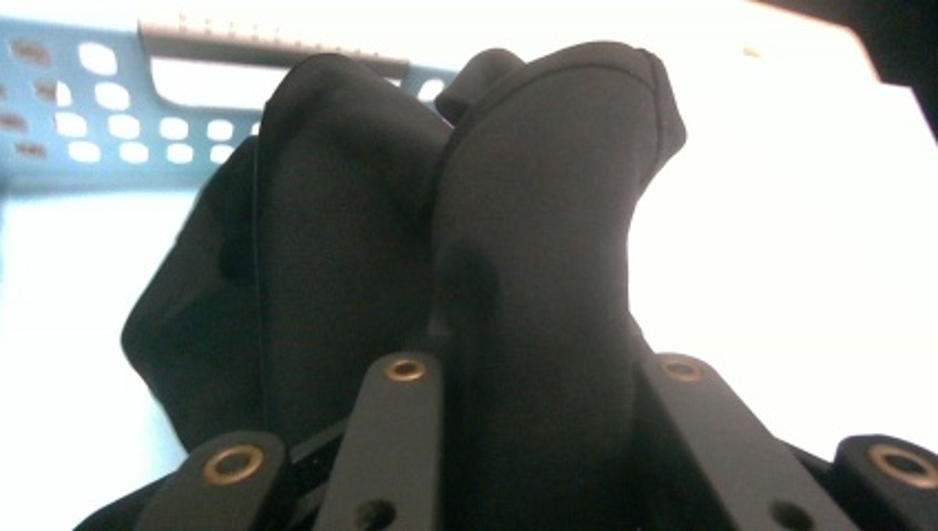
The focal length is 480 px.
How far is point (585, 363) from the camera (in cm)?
7.2
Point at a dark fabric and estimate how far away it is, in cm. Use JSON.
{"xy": [560, 144], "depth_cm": 8.3}
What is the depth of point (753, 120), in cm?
39.1
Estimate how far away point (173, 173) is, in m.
0.190
